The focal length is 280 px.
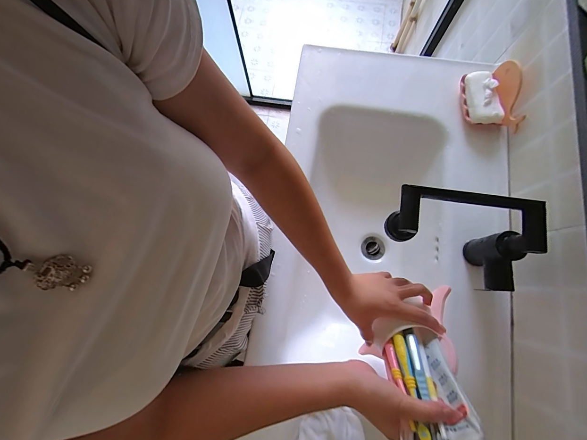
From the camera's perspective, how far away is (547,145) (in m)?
0.49

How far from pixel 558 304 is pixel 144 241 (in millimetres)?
579

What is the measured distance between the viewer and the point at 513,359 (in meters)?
0.51

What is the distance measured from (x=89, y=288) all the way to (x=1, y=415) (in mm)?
64

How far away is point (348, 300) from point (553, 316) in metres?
0.33

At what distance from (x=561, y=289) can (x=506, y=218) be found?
14.5cm

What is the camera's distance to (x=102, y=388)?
0.567ft

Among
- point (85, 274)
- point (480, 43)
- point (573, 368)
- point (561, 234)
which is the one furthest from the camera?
point (480, 43)

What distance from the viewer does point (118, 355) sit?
0.581ft

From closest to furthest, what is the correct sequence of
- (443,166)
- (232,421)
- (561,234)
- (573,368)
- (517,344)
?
(232,421) → (573,368) → (561,234) → (517,344) → (443,166)

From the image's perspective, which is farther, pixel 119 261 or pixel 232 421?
pixel 232 421

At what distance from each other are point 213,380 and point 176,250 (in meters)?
0.22

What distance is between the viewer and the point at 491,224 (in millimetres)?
548

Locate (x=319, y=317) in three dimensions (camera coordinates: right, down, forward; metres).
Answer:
(0.058, 0.216, 0.629)

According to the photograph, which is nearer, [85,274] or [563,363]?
[85,274]

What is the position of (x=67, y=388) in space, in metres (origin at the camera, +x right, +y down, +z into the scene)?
(-0.125, 0.093, 0.155)

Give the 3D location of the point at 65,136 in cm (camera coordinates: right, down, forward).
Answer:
(-10.7, -3.9, 13.0)

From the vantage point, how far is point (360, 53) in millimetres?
658

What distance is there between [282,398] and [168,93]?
12.99 inches

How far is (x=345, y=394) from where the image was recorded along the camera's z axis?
342mm

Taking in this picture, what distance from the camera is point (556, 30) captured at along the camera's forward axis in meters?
0.50

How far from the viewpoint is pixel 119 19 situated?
14.5cm

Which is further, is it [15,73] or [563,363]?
[563,363]
